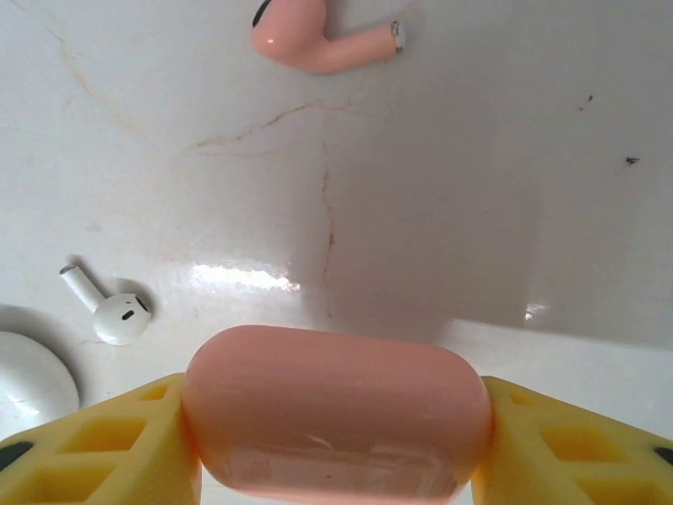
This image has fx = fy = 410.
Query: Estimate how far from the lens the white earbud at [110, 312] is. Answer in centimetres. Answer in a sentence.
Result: The white earbud at [110, 312] lies at roughly 12.8 centimeters from the camera.
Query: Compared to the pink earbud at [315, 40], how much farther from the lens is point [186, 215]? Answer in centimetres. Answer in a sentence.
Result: Subtracting the depth of the pink earbud at [315, 40] from that of point [186, 215] gives 3.2 centimeters.
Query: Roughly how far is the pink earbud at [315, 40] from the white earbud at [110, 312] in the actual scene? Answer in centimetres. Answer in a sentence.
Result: A straight line from the pink earbud at [315, 40] to the white earbud at [110, 312] would be 10.0 centimeters long.
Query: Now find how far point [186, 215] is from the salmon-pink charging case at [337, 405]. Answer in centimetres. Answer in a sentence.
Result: The real-world distance between the salmon-pink charging case at [337, 405] and point [186, 215] is approximately 7.6 centimeters.
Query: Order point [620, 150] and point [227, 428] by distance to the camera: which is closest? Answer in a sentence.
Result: Of point [620, 150] and point [227, 428], the one in front from the camera's view is point [227, 428].
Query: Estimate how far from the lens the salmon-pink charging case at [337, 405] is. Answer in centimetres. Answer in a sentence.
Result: The salmon-pink charging case at [337, 405] has a depth from the camera of 6.7 centimeters.
